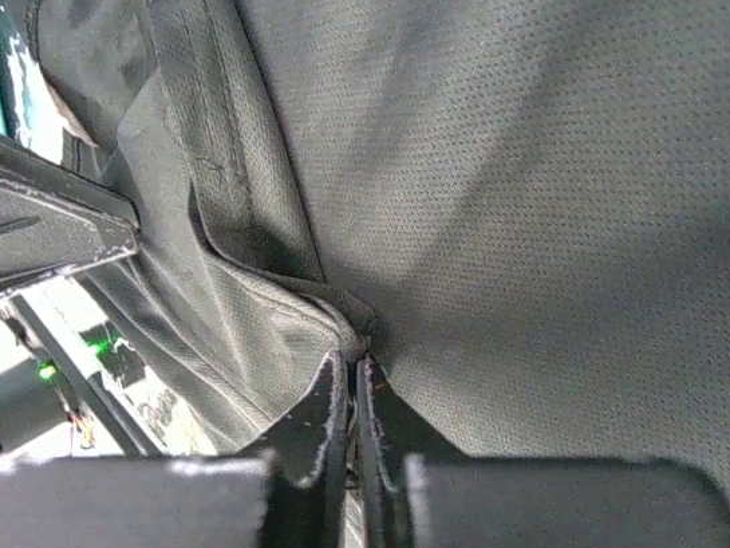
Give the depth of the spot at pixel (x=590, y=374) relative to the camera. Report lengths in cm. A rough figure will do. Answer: Approximately 12 cm.
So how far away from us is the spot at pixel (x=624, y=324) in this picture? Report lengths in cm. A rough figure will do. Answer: Approximately 11 cm.
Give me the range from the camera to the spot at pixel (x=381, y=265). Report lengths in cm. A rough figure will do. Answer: Approximately 15 cm.
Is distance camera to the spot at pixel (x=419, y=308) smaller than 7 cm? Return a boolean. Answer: False
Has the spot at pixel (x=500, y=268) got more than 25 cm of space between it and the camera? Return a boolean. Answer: False
